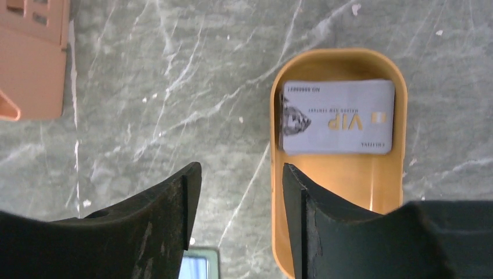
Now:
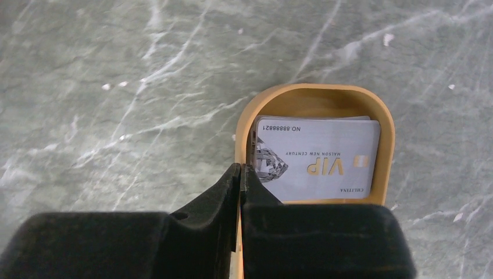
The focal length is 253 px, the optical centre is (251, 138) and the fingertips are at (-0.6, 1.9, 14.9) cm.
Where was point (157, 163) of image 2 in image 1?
[187, 150]
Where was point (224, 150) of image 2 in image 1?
[235, 131]
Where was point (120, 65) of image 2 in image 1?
[151, 83]
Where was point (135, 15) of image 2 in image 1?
[155, 47]
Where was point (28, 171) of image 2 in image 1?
[106, 168]
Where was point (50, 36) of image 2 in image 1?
[108, 75]
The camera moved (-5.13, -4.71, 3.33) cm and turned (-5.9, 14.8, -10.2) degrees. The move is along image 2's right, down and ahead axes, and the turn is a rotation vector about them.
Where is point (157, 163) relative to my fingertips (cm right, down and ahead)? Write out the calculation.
Same point in image 1: (187, 150)
Lens distortion: small
With the camera's turn undone = (187, 150) rotated by (5.9, -14.8, 10.2) degrees = (112, 105)
Shift in y = 105 - 163 = -58 px
Pixels from centre = 105 - 138 = -33 px
Depth = (focal length · move down - pixels from centre · move ahead) / shift = (253 · (-4.71) - (-33) · 3.33) / (-58) = (-1191.63 - (-109.89)) / (-58) = -1081.74 / (-58) = 18.7 cm
Right of the camera = (x - centre x) · depth / focal length = (157 - 251) · 18.7 / 253 = -6.9 cm
Down from the camera = (y - centre y) · depth / focal length = (163 - 138) · 18.7 / 253 = 1.8 cm
Offset = (right, down, depth) - fingertips = (-6.9, 1.8, 18.7) - (-0.6, 1.9, 14.9) = (-6.3, -0.1, 3.8) cm
Is that point where the fingertips would close? no
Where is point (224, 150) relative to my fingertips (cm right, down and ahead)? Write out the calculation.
Same point in image 1: (235, 131)
Lens distortion: small
With the camera's turn undone = (235, 131) rotated by (5.9, -14.8, 10.2) degrees = (171, 95)
Shift in y = 95 - 150 = -55 px
Pixels from centre = 95 - 138 = -43 px
Depth = (focal length · move down - pixels from centre · move ahead) / shift = (253 · (-4.71) - (-43) · 3.33) / (-55) = (-1191.63 - (-143.19)) / (-55) = -1048.44 / (-55) = 19.1 cm
Right of the camera = (x - centre x) · depth / focal length = (224 - 251) · 19.1 / 253 = -2.0 cm
Down from the camera = (y - centre y) · depth / focal length = (150 - 138) · 19.1 / 253 = 0.9 cm
Offset = (right, down, depth) - fingertips = (-2.0, 0.9, 19.1) - (-0.6, 1.9, 14.9) = (-1.4, -1.0, 4.2) cm
Is that point where the fingertips would close? no
